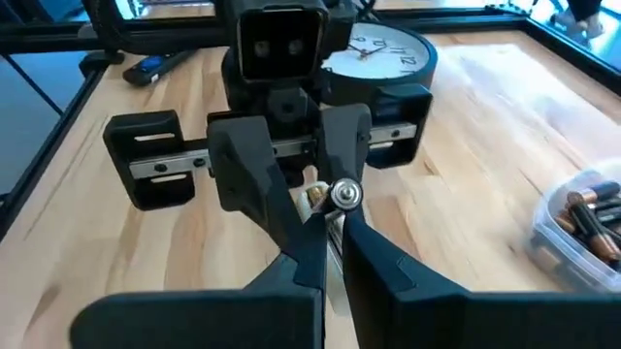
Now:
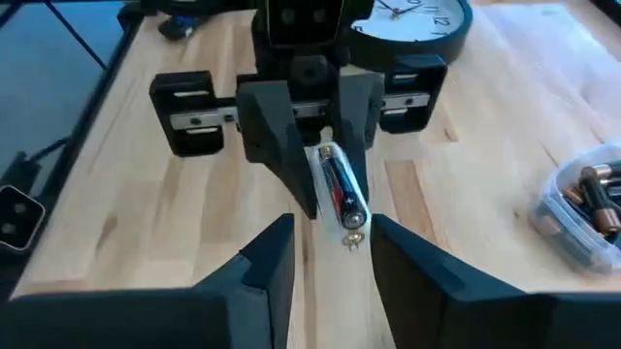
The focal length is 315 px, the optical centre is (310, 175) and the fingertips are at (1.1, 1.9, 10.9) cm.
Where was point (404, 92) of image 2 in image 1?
[388, 124]
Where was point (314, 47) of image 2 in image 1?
[292, 81]
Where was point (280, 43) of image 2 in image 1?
[255, 78]
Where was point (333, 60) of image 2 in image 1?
[312, 94]
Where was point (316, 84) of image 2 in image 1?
[296, 120]
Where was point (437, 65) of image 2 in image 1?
[422, 94]
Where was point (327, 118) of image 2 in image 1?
[310, 156]
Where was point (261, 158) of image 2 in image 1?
[238, 205]
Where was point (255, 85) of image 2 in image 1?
[229, 122]
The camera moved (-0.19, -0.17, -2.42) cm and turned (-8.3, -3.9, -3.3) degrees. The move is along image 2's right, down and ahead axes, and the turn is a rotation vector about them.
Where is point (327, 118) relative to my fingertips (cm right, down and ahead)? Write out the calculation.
In image 1: (310, 156)
Lens distortion: small
Corrected for the turn = (310, 156) rotated by (8.3, 3.9, 3.3) degrees = (334, 110)
Parallax in y = 110 - 118 = -8 px, too small to triangulate
Depth by eye ~ 21.2 cm
Right of the camera = (x - centre x) * depth / focal length = (327 - 310) * 21.2 / 315 = 1.1 cm
Down from the camera = (y - centre y) * depth / focal length = (118 - 175) * 21.2 / 315 = -3.8 cm
From the fingertips = (right, down, depth) - fingertips = (1.1, -3.8, 21.2) - (1.1, 1.9, 10.9) = (0.0, -5.7, 10.3) cm
Between the fingers? no
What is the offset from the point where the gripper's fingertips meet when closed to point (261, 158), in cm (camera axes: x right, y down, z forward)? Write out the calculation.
In image 1: (238, 205)
Lens distortion: small
Corrected for the turn = (238, 205) rotated by (8.3, 3.9, 3.3) degrees = (260, 156)
Parallax in y = 156 - 158 = -2 px, too small to triangulate
Depth by eye ~ 19.5 cm
Right of the camera = (x - centre x) * depth / focal length = (261 - 310) * 19.5 / 315 = -3.0 cm
Down from the camera = (y - centre y) * depth / focal length = (158 - 175) * 19.5 / 315 = -1.1 cm
From the fingertips = (right, down, depth) - fingertips = (-3.0, -1.1, 19.5) - (1.1, 1.9, 10.9) = (-4.1, -3.0, 8.6) cm
Between the fingers? no
